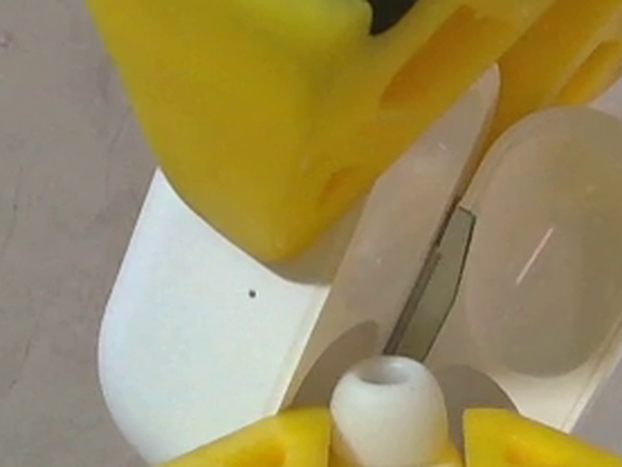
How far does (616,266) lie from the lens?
0.091m

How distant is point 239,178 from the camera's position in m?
0.076

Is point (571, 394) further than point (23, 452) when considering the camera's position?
No

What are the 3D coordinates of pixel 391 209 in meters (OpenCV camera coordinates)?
(0.008, -0.002, 0.086)

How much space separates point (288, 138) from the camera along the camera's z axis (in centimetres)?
6.6

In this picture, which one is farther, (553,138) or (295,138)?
(553,138)

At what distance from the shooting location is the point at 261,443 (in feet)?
0.280

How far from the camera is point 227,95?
0.223 feet

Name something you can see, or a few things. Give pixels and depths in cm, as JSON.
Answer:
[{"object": "white earbud", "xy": [391, 445], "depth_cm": 8.8}]

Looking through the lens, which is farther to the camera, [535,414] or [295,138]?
[535,414]

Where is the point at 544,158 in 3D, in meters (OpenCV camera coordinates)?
(0.025, -0.008, 0.091)

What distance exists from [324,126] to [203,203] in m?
0.025

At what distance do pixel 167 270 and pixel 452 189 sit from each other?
0.103ft

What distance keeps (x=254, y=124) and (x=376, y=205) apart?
19 millimetres

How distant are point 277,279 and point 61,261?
0.251 meters

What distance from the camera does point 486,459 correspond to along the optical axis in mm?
79

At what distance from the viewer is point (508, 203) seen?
0.307 ft

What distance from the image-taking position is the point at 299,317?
0.287ft
